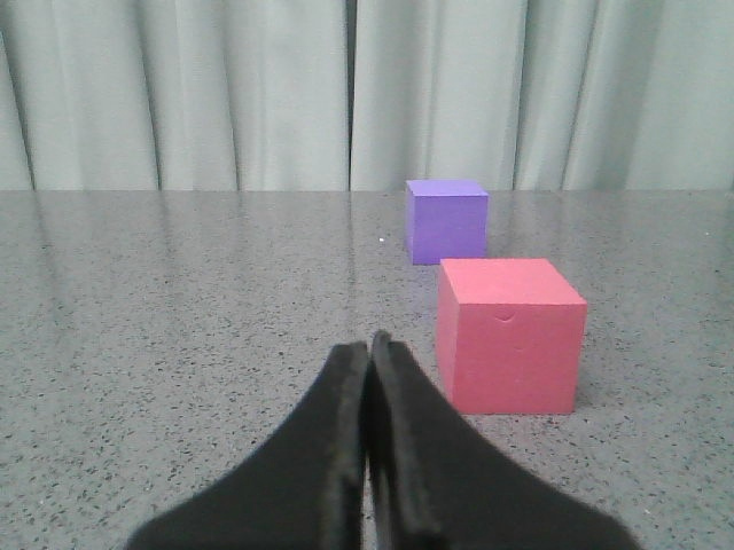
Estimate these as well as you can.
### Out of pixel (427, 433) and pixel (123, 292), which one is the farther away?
pixel (123, 292)

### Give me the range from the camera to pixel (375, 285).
43.2cm

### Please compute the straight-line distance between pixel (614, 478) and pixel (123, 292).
34.2cm

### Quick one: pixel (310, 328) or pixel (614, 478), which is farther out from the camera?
pixel (310, 328)

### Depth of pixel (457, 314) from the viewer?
26.6cm

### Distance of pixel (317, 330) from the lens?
36.1cm

